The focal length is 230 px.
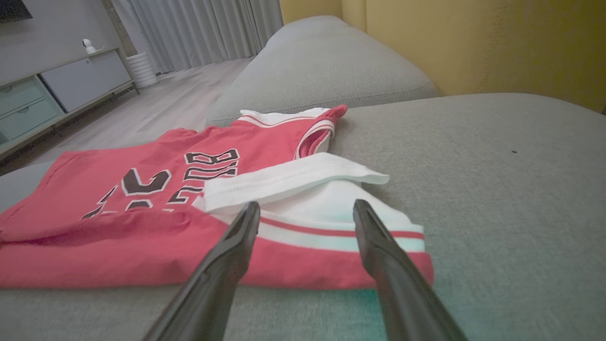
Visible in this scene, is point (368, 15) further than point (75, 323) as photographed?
Yes

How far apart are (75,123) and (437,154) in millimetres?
2995

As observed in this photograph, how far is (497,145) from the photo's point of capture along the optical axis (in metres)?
0.22

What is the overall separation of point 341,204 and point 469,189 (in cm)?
10.7

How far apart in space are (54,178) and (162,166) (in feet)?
0.48

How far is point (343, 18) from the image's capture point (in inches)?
85.00

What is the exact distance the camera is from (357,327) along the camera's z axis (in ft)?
0.40

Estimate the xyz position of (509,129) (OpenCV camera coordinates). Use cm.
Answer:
(21.6, -6.4, 23.8)

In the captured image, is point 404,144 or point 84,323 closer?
point 84,323

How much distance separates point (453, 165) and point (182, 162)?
27.2 cm

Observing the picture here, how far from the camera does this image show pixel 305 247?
14.3cm

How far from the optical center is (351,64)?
1.909ft

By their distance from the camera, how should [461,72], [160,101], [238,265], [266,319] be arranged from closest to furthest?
1. [238,265]
2. [266,319]
3. [461,72]
4. [160,101]

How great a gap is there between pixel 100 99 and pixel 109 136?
823mm

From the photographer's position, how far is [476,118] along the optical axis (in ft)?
0.87

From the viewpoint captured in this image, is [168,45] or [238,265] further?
[168,45]

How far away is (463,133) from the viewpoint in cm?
24.1

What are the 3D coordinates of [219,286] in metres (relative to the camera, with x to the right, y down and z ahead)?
(-0.025, 0.029, 0.070)

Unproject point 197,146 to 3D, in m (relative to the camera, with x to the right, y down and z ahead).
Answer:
(-0.132, -0.054, 0.291)

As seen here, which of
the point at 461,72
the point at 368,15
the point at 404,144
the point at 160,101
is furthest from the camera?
the point at 160,101

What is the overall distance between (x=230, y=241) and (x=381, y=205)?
9.7cm

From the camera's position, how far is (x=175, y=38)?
3.16m

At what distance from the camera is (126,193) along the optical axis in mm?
227
